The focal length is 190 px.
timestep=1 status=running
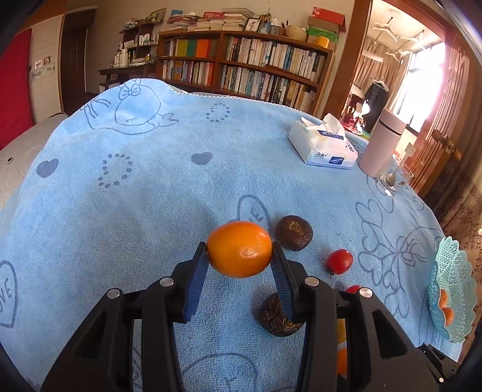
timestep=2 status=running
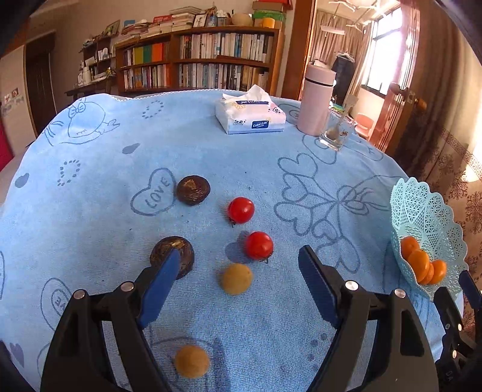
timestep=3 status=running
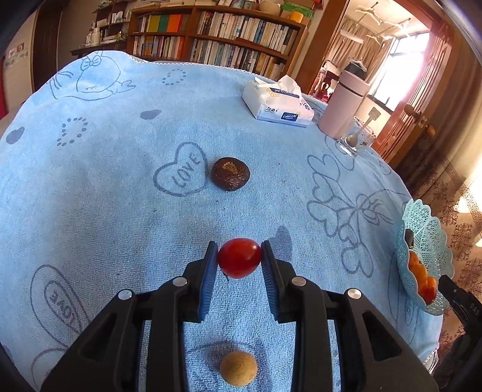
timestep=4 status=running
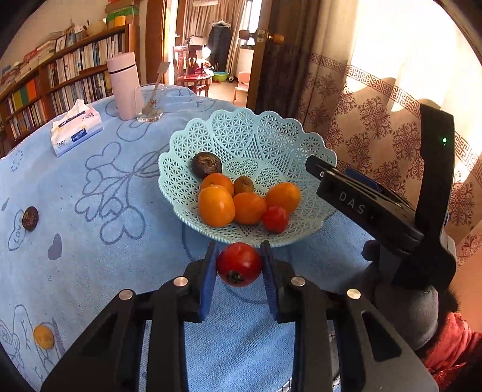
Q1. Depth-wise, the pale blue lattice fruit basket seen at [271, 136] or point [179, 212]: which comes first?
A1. point [179, 212]

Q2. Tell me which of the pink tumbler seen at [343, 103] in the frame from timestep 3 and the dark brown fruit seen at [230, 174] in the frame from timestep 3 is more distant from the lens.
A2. pink tumbler

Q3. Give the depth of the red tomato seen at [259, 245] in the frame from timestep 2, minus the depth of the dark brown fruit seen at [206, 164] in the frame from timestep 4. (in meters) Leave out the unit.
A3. -0.058

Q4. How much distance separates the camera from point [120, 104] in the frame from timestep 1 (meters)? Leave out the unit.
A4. 0.238

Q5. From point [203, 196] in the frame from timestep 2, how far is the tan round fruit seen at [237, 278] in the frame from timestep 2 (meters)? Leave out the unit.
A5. 0.099

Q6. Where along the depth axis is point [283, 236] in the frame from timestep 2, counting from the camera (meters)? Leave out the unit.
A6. 0.194

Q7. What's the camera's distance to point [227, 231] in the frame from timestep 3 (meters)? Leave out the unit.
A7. 0.164

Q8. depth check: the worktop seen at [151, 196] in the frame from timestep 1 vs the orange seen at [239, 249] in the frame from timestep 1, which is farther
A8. worktop

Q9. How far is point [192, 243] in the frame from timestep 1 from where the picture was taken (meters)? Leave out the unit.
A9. 0.169

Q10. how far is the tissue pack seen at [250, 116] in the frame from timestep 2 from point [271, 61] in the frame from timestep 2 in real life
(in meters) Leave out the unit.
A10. 0.923

